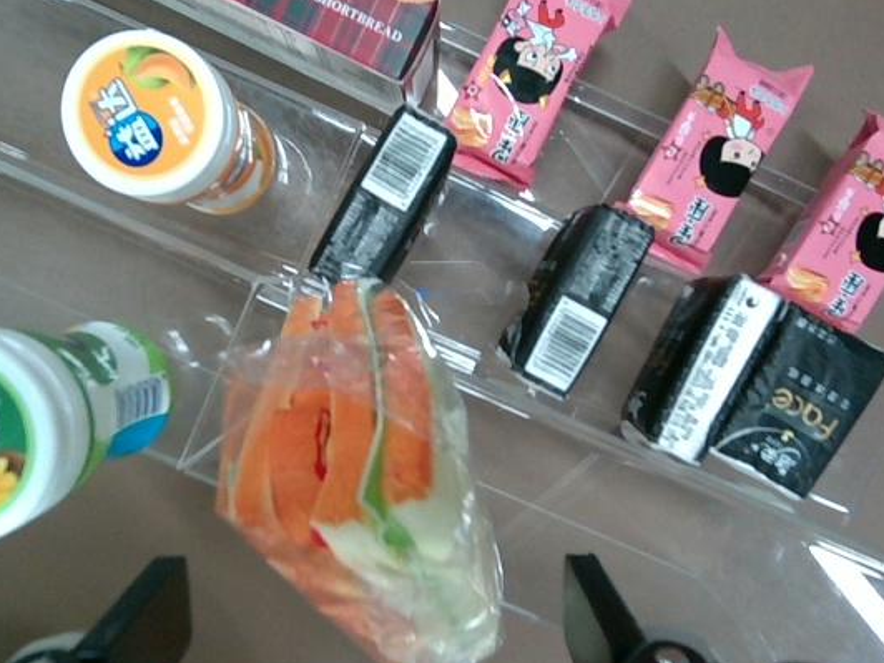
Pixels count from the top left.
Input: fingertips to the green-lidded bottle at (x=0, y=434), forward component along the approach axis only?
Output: Close to 0.6 cm.
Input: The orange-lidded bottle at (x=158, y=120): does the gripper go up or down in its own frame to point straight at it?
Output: The gripper should go up.
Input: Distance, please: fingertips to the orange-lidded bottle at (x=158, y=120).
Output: 15.9 cm away.
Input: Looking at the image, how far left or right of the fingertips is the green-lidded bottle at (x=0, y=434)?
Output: About 9.5 cm to the left.
